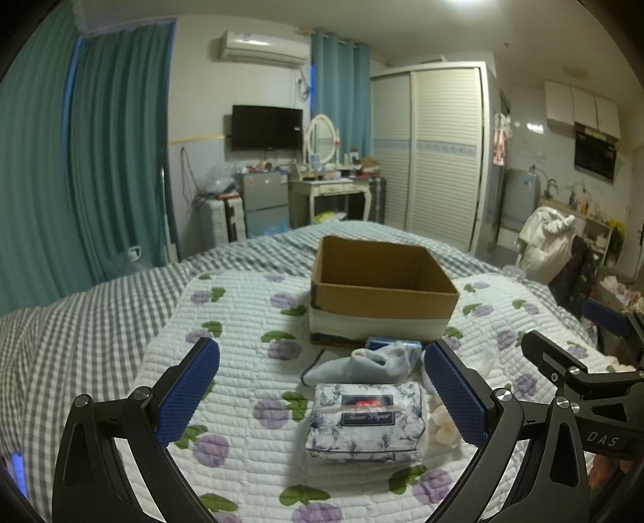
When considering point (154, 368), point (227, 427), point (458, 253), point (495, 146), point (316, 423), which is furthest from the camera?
point (495, 146)

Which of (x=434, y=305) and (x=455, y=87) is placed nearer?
(x=434, y=305)

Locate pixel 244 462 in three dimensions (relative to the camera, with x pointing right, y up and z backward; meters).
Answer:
(-0.083, -0.212, -0.205)

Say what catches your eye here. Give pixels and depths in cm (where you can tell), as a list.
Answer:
- floral quilt [249,318]: 40.7 cm
- light blue sock [362,364]: 26.0 cm
- grey checked bedspread [72,334]
- floral tissue pack [364,420]: 20.3 cm

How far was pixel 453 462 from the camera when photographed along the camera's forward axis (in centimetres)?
18.5

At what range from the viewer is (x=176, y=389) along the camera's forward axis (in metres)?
0.069

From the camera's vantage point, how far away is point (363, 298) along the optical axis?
322 mm

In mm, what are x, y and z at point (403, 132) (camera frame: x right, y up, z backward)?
(931, 1523, -2336)

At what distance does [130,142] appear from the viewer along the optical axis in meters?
1.350

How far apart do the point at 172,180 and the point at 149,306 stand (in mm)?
1778

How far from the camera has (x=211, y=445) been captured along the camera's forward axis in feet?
0.710

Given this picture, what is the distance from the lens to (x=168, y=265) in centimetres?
54.5

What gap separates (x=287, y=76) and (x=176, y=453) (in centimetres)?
274.7

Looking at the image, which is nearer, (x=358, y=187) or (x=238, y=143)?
(x=238, y=143)

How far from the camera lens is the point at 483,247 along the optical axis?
2271 millimetres

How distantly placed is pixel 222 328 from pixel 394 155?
2.764 m

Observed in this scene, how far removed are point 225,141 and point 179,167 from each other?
45.6 cm

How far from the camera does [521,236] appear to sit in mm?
1327
